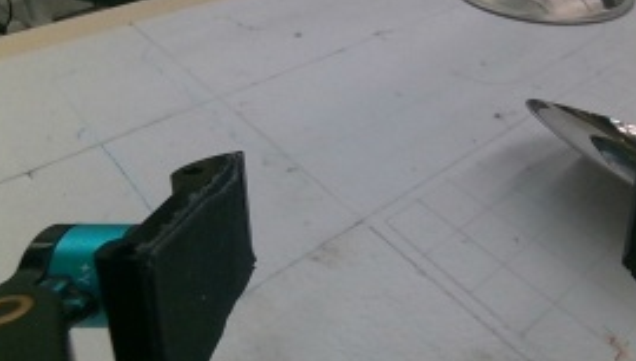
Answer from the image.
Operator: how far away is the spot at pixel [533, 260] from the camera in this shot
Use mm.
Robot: 193
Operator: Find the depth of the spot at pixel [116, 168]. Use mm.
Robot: 254
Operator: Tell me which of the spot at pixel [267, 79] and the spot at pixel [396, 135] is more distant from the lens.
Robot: spot at pixel [267, 79]
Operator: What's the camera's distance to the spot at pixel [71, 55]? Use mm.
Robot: 343
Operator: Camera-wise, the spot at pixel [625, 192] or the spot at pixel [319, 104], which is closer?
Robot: spot at pixel [625, 192]
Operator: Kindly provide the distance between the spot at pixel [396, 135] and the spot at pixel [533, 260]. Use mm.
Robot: 96
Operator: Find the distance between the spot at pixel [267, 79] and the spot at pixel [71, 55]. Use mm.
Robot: 131
